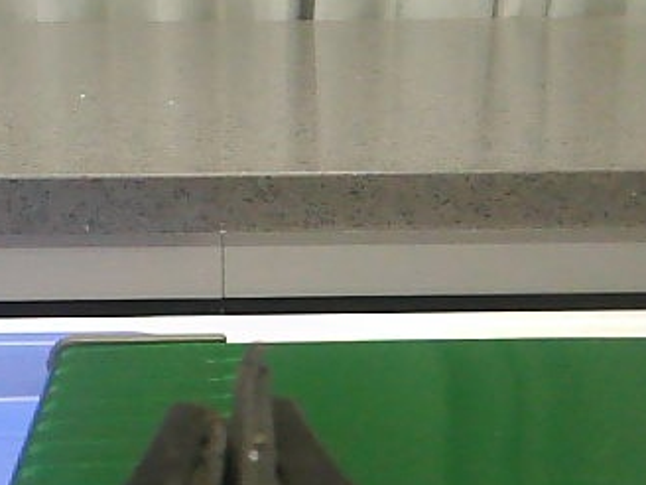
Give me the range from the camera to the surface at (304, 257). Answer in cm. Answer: 61.7 centimeters
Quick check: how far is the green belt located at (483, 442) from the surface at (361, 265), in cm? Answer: 26.3 centimeters
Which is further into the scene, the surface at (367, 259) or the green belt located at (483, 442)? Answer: the surface at (367, 259)
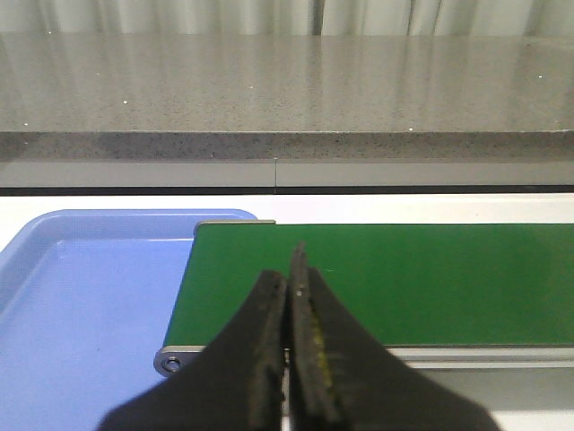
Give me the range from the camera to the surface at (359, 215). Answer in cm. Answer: 57.7 centimeters
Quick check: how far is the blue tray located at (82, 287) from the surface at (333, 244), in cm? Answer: 25.7 centimeters
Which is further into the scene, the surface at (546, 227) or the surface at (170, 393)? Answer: the surface at (546, 227)
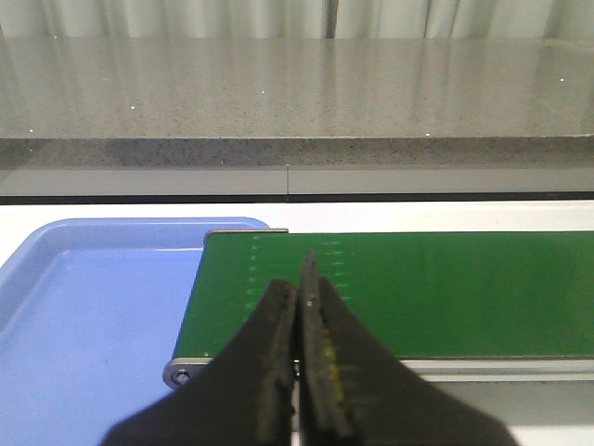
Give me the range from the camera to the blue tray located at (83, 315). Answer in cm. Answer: 43.1 centimeters
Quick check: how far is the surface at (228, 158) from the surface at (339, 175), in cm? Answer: 14.6 centimeters
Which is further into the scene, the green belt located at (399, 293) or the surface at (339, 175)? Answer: the surface at (339, 175)
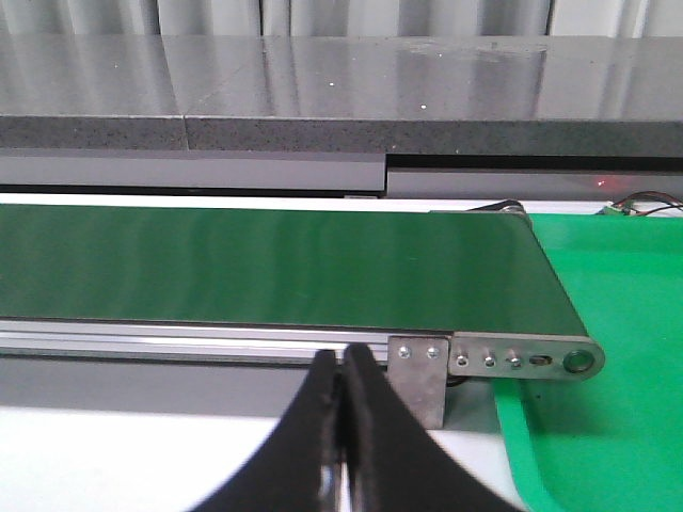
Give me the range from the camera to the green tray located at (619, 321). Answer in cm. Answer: 40.8 centimeters
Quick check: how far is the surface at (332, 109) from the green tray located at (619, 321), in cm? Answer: 36.6 centimeters
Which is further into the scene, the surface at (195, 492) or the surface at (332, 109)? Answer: the surface at (332, 109)
